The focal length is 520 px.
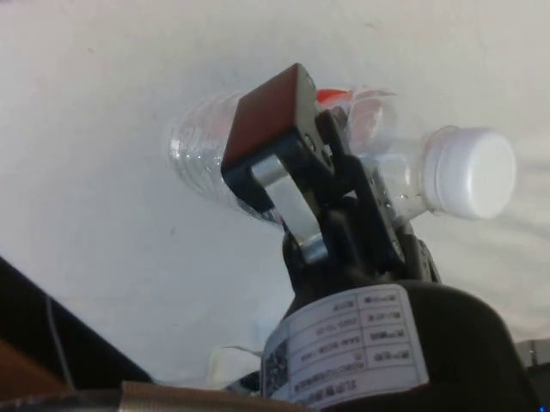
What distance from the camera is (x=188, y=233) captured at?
0.667 meters

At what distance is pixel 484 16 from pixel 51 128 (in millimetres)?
436

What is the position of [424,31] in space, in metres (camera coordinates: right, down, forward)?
(0.135, -0.168, 0.481)

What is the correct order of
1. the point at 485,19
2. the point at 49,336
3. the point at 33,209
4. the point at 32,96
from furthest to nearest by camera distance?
the point at 49,336, the point at 33,209, the point at 32,96, the point at 485,19

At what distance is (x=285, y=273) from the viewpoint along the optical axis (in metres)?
0.727

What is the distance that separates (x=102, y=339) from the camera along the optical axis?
32.97 inches

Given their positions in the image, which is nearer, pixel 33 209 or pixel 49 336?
pixel 33 209

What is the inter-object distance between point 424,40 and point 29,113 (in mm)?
395

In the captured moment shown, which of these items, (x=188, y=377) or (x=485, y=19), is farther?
(x=188, y=377)

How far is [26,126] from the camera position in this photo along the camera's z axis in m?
0.548

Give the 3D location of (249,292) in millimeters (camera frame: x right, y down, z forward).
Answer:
(-39, 112, 756)

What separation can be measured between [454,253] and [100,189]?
0.458 metres

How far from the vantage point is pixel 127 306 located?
77.6cm

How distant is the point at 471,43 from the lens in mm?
489

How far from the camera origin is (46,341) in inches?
36.56

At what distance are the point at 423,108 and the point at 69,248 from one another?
0.469m

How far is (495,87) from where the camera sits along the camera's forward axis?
0.522 metres

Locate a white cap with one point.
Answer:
(473,172)
